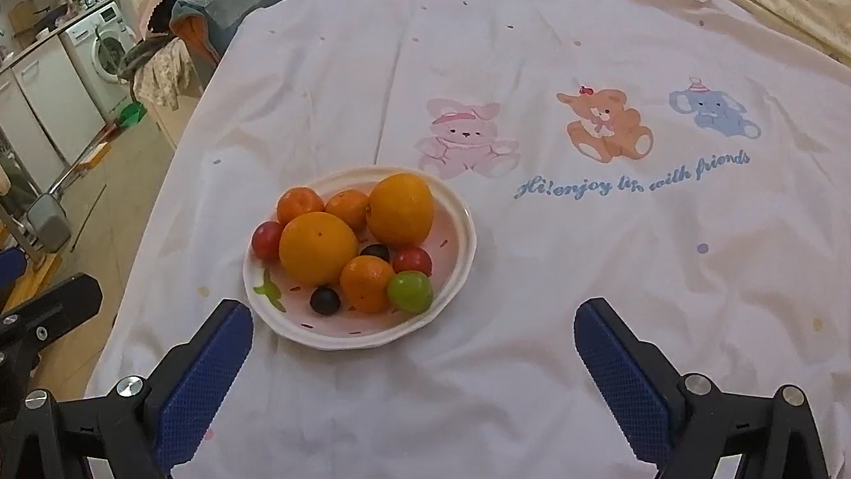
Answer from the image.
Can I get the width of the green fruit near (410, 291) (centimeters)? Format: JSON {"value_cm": 3.1}
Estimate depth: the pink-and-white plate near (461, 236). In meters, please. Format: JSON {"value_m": 0.320}
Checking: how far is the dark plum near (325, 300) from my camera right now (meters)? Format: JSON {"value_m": 0.296}
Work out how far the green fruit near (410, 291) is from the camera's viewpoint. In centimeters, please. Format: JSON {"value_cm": 26.5}
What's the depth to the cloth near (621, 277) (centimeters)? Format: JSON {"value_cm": 26.6}
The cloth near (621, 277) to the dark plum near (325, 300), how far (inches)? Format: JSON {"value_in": 9.1}
